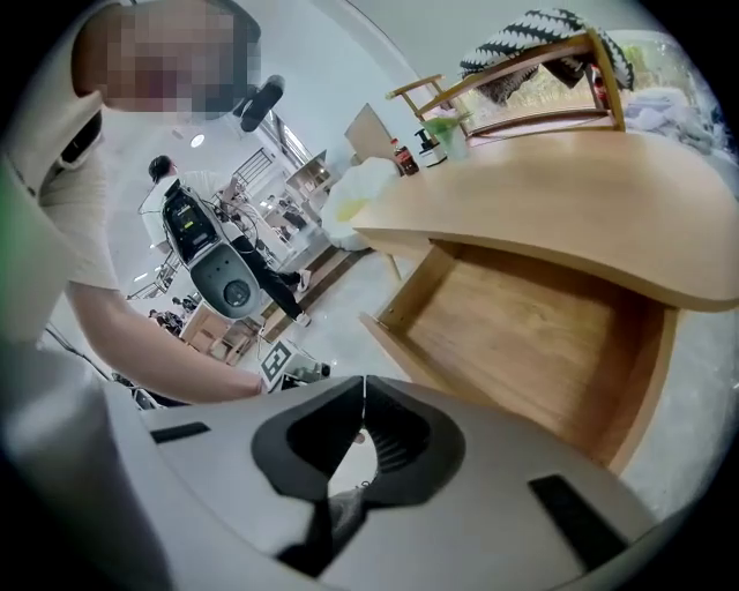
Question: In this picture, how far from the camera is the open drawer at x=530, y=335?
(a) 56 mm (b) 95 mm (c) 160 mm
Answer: (c)

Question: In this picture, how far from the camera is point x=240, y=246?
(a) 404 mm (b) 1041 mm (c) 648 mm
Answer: (b)

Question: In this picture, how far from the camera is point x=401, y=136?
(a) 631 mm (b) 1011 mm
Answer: (b)

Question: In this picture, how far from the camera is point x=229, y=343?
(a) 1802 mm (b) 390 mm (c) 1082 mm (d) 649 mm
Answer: (a)

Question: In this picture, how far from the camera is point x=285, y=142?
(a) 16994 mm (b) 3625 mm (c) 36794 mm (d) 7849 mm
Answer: (b)

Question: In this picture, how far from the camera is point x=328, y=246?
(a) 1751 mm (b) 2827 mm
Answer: (a)

